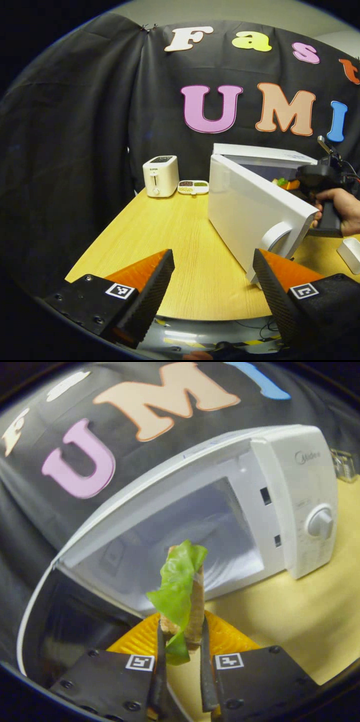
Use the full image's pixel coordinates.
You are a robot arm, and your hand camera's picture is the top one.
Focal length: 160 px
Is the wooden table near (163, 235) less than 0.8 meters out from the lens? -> Yes.
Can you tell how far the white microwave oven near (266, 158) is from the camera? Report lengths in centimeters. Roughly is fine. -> 41 centimeters.
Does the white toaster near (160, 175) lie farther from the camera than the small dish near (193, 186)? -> No.
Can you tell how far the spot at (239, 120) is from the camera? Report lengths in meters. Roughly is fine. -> 0.70 meters.
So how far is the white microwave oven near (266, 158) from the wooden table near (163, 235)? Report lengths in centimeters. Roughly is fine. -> 40 centimeters.
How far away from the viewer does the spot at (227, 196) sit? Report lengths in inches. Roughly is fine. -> 14 inches.
